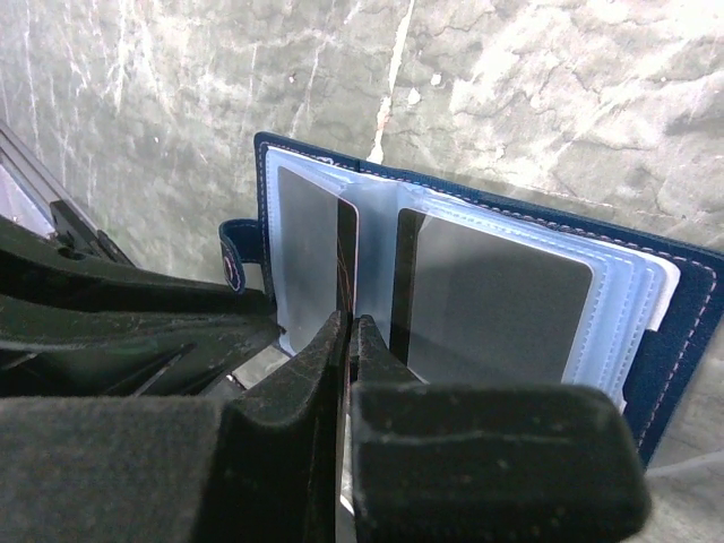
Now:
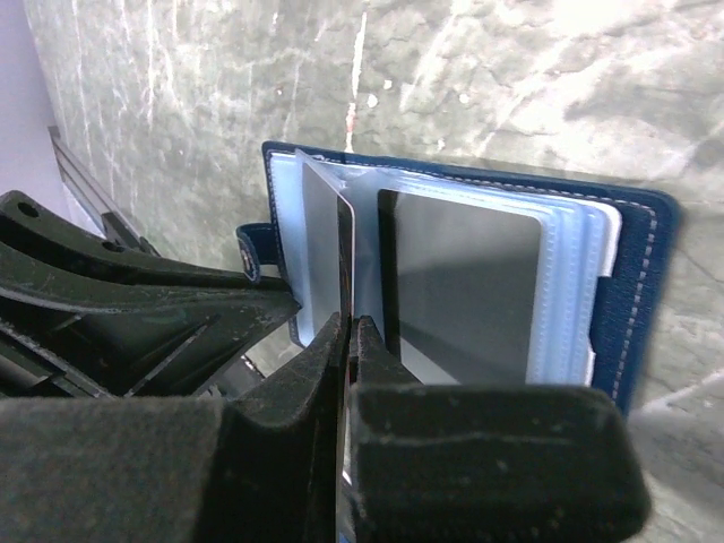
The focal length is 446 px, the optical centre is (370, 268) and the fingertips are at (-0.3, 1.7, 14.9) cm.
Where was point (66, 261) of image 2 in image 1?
[16, 273]
